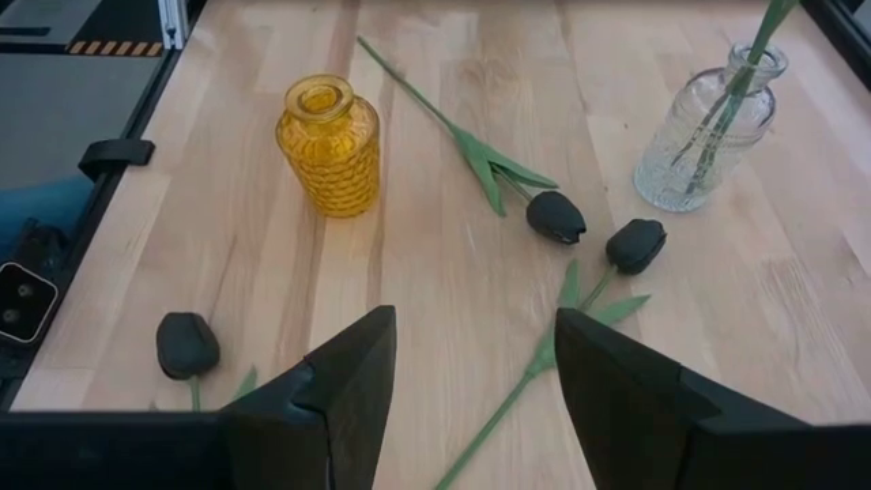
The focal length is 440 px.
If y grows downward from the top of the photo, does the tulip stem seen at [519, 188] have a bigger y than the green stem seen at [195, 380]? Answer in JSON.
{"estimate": "no"}

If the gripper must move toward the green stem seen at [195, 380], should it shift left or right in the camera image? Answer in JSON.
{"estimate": "left"}

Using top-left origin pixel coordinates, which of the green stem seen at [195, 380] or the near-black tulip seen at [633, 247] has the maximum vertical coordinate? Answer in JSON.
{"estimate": "the green stem"}

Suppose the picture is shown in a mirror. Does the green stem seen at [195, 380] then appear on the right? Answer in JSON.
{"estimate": "yes"}

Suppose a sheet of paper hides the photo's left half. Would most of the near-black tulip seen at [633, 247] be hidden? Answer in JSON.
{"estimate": "no"}

